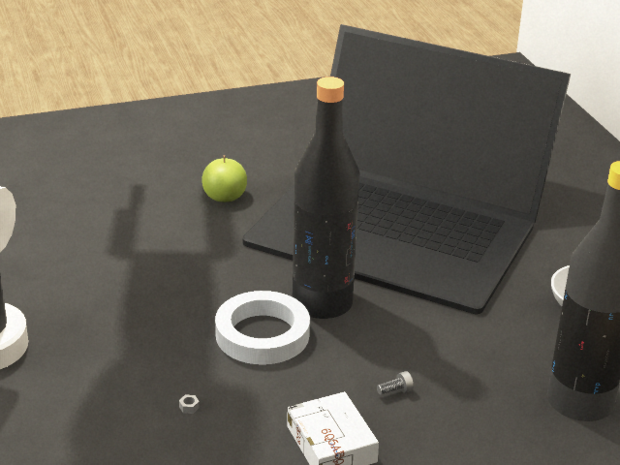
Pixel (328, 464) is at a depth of 4.0 ft.
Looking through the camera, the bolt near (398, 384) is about 4.4 ft away.
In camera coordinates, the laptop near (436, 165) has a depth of 5.5 ft.
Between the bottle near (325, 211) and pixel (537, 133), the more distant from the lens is pixel (537, 133).
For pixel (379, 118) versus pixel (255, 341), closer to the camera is pixel (255, 341).
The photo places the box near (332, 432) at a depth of 4.1 ft.
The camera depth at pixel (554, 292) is 4.8 ft.
